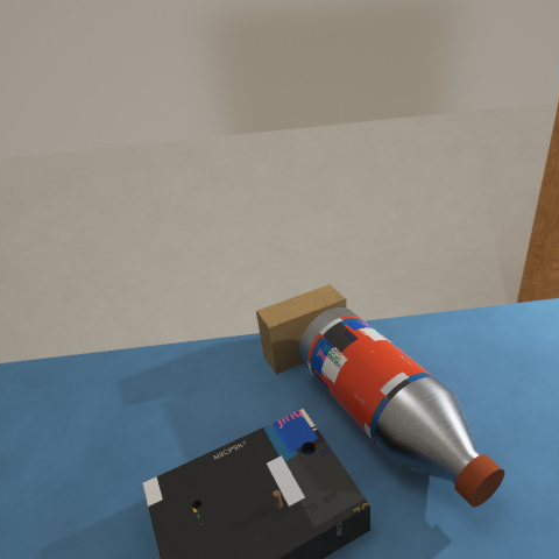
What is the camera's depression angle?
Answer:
32 deg
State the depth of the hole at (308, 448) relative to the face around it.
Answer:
0.010 meters
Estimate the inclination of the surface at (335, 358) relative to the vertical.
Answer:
45 deg
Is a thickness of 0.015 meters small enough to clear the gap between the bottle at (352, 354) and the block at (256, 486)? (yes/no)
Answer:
Yes
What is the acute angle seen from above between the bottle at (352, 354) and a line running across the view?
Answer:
62 deg
